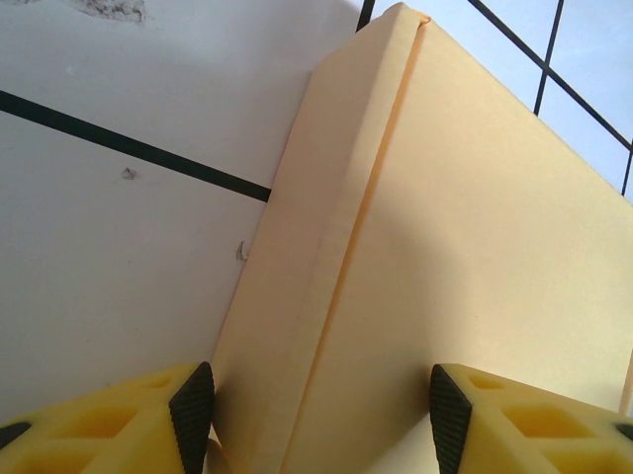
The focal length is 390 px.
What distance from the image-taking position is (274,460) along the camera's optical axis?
7.3cm

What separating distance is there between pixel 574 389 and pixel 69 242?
0.15 metres

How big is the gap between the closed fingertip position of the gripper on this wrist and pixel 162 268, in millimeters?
48

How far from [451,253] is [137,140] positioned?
8.0cm

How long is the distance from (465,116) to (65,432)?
102 millimetres

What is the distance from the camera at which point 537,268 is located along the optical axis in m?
0.11

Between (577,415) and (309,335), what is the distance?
1.89 inches

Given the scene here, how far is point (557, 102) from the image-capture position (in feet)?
0.61

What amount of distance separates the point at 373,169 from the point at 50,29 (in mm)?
75

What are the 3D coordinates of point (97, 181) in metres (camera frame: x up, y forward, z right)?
(0.013, 0.090, -0.050)

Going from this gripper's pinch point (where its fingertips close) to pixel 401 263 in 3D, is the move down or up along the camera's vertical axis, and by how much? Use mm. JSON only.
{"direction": "up", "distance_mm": 29}

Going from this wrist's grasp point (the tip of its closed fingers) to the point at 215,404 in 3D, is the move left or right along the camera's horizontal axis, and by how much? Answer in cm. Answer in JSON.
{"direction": "left", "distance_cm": 2.5}

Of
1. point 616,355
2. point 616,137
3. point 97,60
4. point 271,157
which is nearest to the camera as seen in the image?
point 97,60

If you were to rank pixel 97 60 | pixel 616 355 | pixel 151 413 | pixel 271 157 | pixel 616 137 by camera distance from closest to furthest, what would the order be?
pixel 151 413
pixel 97 60
pixel 271 157
pixel 616 355
pixel 616 137

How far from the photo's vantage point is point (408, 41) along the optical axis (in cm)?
8.2

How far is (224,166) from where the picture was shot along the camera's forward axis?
10.5 centimetres

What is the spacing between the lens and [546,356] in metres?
0.12

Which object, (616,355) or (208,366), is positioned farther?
(616,355)

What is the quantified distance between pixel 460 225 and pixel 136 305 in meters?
0.08

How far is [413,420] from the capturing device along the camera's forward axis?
9.1cm

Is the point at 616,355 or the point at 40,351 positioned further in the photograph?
the point at 616,355

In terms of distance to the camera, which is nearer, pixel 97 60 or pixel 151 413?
pixel 151 413

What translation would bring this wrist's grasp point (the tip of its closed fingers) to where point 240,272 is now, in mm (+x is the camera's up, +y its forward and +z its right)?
(25, 15, -22)

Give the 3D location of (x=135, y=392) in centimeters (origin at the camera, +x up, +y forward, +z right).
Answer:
(-3.0, 7.5, -3.4)

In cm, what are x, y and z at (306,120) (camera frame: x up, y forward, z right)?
(3.2, 10.6, -0.2)

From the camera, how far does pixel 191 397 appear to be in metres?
0.08

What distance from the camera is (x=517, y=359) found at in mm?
111
